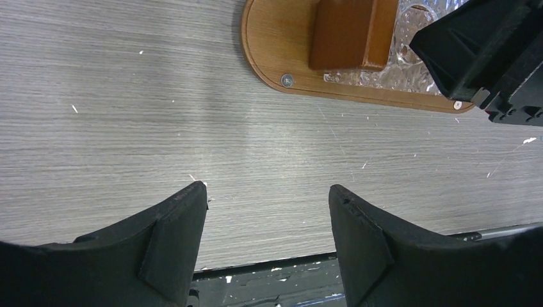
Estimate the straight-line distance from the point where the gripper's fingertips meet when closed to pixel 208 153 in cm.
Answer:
13.2

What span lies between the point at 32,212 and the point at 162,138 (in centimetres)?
12.3

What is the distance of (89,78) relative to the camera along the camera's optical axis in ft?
0.716

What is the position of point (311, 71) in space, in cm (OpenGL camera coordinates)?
(3.6, 7.6, -25.0)

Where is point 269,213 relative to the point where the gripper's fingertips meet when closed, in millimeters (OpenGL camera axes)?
(0, -47, -157)

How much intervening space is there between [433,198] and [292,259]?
0.220 meters

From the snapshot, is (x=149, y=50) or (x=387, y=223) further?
(x=149, y=50)

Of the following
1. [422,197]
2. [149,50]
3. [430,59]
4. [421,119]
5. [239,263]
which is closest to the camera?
[430,59]

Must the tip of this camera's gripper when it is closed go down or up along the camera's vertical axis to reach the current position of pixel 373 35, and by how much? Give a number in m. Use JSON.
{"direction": "up", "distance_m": 0.094}

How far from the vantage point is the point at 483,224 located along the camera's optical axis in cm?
44.5

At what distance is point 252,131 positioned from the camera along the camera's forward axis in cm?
27.5

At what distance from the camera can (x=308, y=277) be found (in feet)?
1.149

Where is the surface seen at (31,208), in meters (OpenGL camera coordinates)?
(-0.200, -0.045, -0.229)

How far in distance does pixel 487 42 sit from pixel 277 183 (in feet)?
0.690

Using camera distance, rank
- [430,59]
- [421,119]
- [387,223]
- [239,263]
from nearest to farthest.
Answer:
[387,223] < [430,59] < [239,263] < [421,119]

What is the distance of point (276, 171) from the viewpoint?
29.6cm

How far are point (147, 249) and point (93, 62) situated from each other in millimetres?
200

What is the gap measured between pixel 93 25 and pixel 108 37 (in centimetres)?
1.2

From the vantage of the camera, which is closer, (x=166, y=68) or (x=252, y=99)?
(x=166, y=68)

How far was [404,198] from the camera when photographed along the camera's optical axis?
0.370m

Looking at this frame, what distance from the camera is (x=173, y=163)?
25.8 centimetres

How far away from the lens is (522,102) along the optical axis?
0.436ft

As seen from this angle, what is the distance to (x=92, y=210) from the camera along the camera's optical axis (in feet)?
0.803

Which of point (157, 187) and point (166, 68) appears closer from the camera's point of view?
point (166, 68)

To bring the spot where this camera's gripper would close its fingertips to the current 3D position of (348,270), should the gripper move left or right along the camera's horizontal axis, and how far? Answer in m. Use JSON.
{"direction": "right", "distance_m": 0.034}

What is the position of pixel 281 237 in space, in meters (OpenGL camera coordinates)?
(0.012, -0.095, -0.320)

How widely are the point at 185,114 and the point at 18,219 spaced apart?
0.162 metres
